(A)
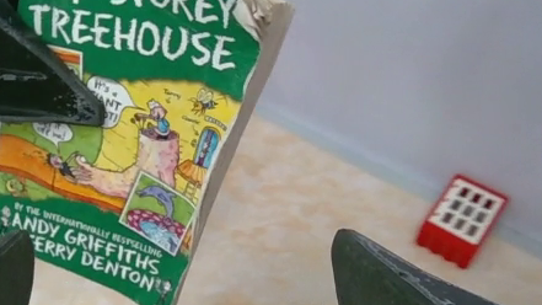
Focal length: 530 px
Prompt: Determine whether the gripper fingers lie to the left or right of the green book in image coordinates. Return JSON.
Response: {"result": "right"}

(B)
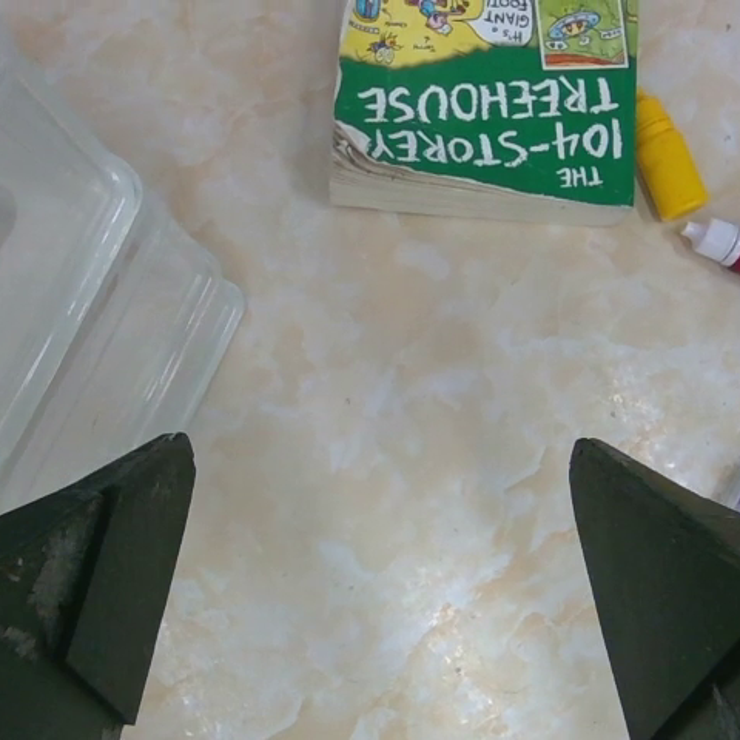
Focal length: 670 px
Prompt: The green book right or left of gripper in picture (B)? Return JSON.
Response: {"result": "right"}

